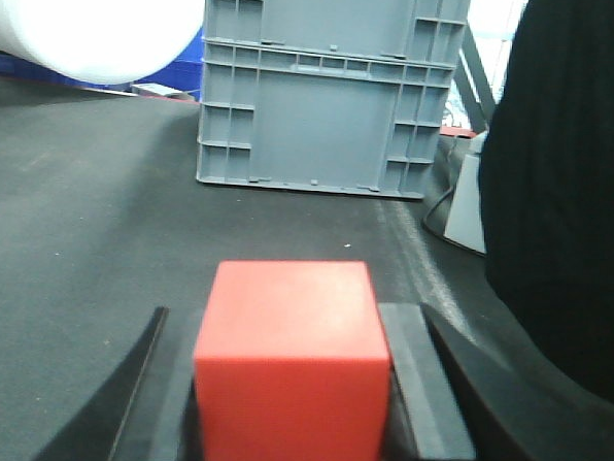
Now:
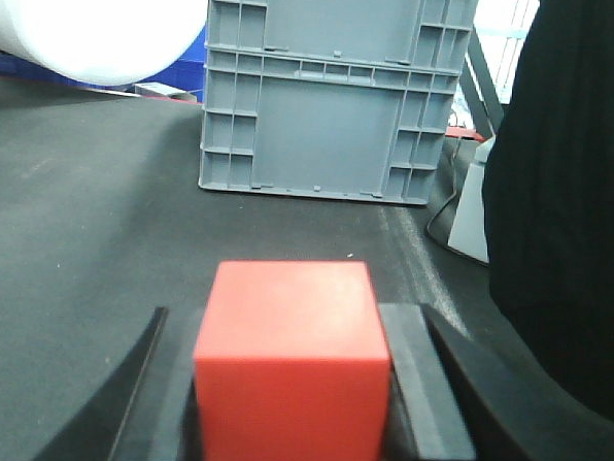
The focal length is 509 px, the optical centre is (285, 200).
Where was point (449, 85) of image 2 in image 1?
[444, 79]
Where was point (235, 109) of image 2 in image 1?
[232, 103]
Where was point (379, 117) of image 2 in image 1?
[375, 110]
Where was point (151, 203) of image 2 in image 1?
[150, 196]
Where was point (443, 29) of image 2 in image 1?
[438, 23]
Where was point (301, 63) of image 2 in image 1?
[297, 57]
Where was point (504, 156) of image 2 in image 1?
[498, 138]
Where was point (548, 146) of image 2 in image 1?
[541, 125]
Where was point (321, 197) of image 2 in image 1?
[319, 191]
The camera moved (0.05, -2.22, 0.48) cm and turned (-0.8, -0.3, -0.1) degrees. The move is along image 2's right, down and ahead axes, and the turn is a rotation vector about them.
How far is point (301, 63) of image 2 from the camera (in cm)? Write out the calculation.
In image 1: (297, 57)
Lens distortion: small
With the camera's turn undone = (297, 57) rotated by (0.8, 0.3, 0.1) degrees = (300, 49)
Disparity in y = 49 − 63 = -14 px
Pixels from centre = 49 − 200 = -151 px
Depth = (focal length × move down − pixels from centre × move ahead) ÷ disparity = (509 × (-2.22) − (-151) × 0.48) ÷ (-14) = (-1129.98 − (-72.48)) ÷ (-14) = -1057.5 ÷ (-14) = 75.5 cm
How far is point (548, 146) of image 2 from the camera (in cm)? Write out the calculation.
In image 1: (541, 125)
Lens distortion: small
With the camera's turn undone = (541, 125) rotated by (0.8, 0.3, 0.1) degrees = (545, 118)
Disparity in y = 118 − 146 = -28 px
Pixels from centre = 118 − 200 = -82 px
Depth = (focal length × move down − pixels from centre × move ahead) ÷ disparity = (509 × (-2.22) − (-82) × 0.48) ÷ (-28) = (-1129.98 − (-39.36)) ÷ (-28) = -1090.62 ÷ (-28) = 39.0 cm
